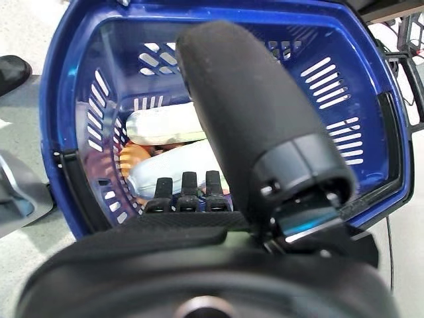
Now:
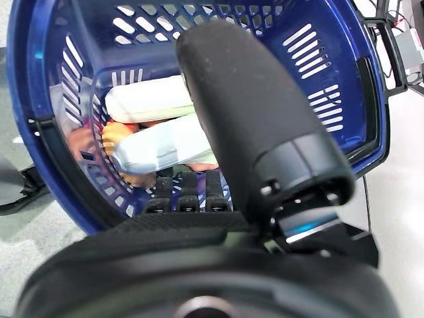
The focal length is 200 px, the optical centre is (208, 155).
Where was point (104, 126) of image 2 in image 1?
[122, 147]
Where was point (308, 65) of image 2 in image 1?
[326, 96]
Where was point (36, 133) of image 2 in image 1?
[59, 165]
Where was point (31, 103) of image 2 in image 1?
[58, 136]
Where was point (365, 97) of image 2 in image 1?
[387, 132]
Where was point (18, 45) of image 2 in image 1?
[51, 83]
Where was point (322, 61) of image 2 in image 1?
[342, 93]
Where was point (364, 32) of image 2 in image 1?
[385, 67]
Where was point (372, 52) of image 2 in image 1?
[394, 86]
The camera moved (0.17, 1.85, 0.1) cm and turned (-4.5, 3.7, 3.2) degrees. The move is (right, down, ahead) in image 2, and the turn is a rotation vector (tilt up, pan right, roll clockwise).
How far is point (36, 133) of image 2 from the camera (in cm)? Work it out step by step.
In image 1: (59, 165)
Lens distortion: small
Corrected for the turn = (59, 165) rotated by (4.5, -3.7, -3.2) degrees = (39, 158)
Shift in y = 158 - 133 = 25 px
Pixels from centre = 158 - 155 = 3 px
Depth = (focal length * move down - pixels from centre * move ahead) / shift = (200 * 1.85 - 3 * 0.1) / 25 = (370 - 0.3) / 25 = 369.7 / 25 = 14.8 cm
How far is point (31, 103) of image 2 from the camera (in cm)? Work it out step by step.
In image 1: (58, 136)
Lens distortion: small
Corrected for the turn = (58, 136) rotated by (4.5, -3.7, -3.2) degrees = (34, 128)
Shift in y = 128 - 103 = 25 px
Pixels from centre = 128 - 155 = -27 px
Depth = (focal length * move down - pixels from centre * move ahead) / shift = (200 * 1.85 - (-27) * 0.1) / 25 = (370 - (-2.7)) / 25 = 372.7 / 25 = 14.9 cm
